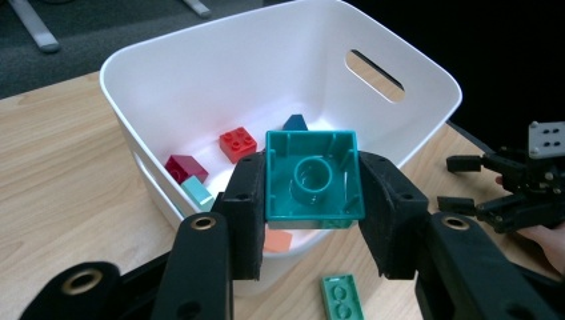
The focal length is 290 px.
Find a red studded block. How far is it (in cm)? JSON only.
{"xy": [239, 143], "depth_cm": 32.0}
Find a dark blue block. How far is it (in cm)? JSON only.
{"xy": [295, 123], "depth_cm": 34.2}
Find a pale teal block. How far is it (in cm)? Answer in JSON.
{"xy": [199, 192], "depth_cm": 26.7}
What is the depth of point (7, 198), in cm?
26.3
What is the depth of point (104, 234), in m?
0.264
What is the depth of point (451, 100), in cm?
26.0
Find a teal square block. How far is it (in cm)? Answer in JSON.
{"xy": [313, 179], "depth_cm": 10.6}
